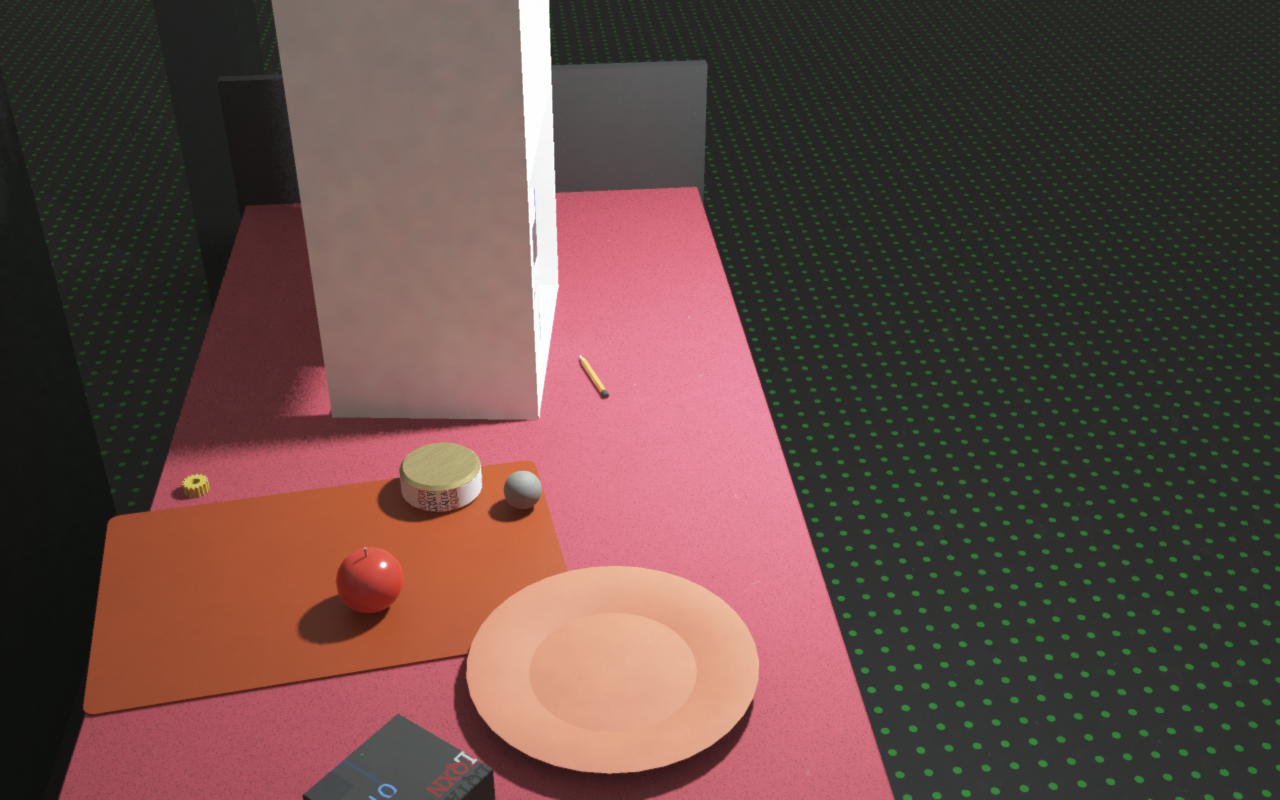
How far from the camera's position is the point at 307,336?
174.8cm

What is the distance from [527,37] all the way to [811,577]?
29.37 inches

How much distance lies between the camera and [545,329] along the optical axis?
175.1 cm

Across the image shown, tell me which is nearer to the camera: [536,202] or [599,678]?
[599,678]

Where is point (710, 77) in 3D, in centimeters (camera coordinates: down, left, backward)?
(-101.4, -22.2, -435.6)

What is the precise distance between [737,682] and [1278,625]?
1.41 m

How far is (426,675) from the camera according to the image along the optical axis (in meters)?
1.25

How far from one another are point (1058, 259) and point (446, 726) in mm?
2508

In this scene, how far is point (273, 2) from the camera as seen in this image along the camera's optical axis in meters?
1.33

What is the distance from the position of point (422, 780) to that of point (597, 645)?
245mm

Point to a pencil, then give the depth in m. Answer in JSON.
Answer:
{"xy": [594, 378], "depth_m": 1.652}

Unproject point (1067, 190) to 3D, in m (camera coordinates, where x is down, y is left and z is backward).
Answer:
(-0.553, -1.128, -3.654)

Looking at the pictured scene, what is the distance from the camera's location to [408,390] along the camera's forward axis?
5.161 feet

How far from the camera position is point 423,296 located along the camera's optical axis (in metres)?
1.51

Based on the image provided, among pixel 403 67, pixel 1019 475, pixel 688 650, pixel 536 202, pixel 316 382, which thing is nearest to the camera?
pixel 688 650

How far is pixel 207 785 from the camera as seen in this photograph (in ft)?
3.74

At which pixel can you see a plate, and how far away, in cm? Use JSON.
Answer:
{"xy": [612, 669], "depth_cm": 124.5}

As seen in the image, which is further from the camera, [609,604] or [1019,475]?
[1019,475]

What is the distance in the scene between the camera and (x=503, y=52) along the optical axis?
1.35 meters
